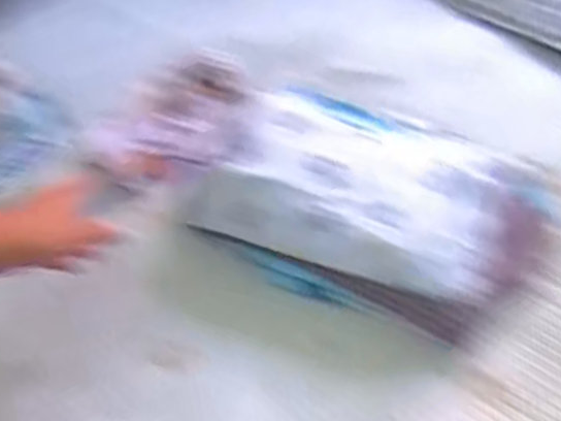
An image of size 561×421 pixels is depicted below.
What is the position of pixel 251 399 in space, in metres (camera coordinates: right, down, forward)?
(-0.032, 0.210, 0.761)

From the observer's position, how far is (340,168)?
2.637 ft

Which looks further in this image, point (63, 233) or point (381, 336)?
point (381, 336)

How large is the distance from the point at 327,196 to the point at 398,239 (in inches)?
3.78

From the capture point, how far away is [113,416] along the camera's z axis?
29.95 inches

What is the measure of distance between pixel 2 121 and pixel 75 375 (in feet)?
1.20

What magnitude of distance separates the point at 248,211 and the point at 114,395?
254 millimetres

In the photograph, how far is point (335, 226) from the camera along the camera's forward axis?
2.576 feet

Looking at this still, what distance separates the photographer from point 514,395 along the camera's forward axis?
0.71 meters

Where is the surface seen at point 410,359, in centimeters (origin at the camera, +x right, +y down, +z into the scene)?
(14.4, 16.4, 74.6)

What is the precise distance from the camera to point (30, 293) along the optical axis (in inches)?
31.94

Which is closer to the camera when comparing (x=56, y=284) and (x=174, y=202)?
(x=56, y=284)

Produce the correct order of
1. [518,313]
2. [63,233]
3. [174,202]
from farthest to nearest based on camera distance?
[174,202] > [518,313] > [63,233]

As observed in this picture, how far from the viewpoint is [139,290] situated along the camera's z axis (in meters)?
0.83

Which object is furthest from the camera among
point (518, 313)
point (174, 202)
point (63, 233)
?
point (174, 202)

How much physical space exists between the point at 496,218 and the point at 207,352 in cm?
37.1

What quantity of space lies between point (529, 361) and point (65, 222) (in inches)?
19.77

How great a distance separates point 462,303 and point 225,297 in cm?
27.6

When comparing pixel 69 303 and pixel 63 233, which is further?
pixel 69 303

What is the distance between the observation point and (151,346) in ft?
2.65

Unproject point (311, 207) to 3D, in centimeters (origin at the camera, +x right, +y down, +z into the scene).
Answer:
(3.6, -0.3, 78.1)

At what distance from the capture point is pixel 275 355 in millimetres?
787

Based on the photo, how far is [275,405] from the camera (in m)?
0.75
